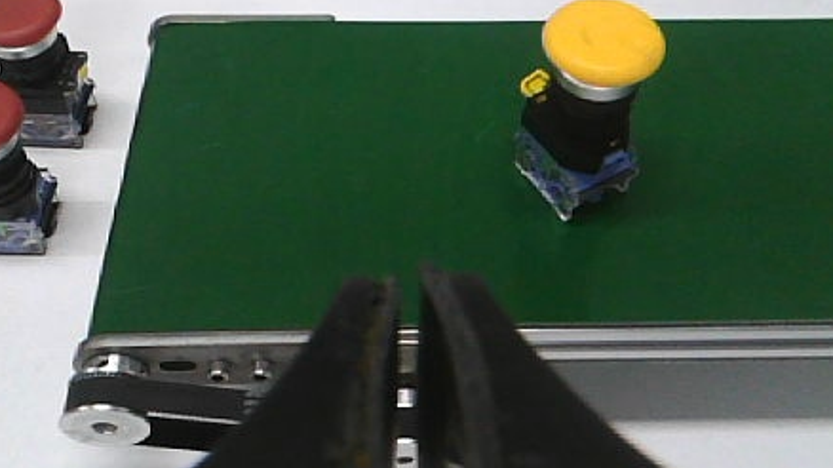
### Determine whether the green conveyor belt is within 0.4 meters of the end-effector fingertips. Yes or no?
yes

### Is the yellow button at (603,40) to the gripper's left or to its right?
Aligning the TCP with the yellow button at (603,40) requires a shift to the right.

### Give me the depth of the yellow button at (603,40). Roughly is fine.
The range from the camera to the yellow button at (603,40) is 0.30 meters.

